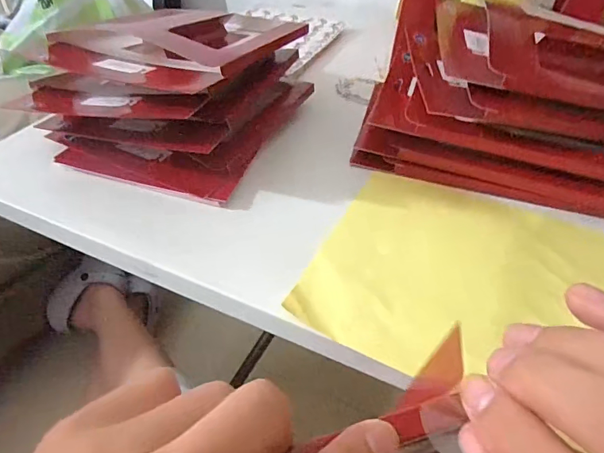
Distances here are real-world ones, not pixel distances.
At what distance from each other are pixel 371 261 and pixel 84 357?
0.637 metres

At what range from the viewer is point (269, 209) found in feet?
1.226

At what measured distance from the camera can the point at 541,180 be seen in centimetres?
41.5

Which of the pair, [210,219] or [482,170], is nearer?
[210,219]

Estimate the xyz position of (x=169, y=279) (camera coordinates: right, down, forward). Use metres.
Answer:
(-0.098, 0.039, 0.310)

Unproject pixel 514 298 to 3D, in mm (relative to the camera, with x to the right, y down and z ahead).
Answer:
(143, 50, 324)

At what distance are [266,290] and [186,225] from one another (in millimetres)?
92

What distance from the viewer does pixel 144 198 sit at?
0.357 m

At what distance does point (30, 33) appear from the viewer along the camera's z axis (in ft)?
2.379

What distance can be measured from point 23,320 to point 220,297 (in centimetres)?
56.1

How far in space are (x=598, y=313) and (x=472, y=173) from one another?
0.981ft

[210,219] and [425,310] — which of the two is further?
[210,219]

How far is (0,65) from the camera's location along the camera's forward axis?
75.8 centimetres

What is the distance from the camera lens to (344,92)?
0.567 m

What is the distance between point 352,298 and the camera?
0.307m

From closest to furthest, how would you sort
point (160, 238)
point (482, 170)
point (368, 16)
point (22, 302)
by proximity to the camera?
point (160, 238), point (482, 170), point (22, 302), point (368, 16)

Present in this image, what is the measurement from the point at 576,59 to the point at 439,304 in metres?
0.308

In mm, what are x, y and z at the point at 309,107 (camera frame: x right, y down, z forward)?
(6, -140, 524)

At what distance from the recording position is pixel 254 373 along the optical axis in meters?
0.779

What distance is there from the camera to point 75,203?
0.349 m

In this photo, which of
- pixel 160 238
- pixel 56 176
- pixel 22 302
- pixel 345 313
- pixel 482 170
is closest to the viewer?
pixel 345 313

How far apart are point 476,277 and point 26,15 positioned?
0.838 m

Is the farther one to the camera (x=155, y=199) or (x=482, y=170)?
(x=482, y=170)
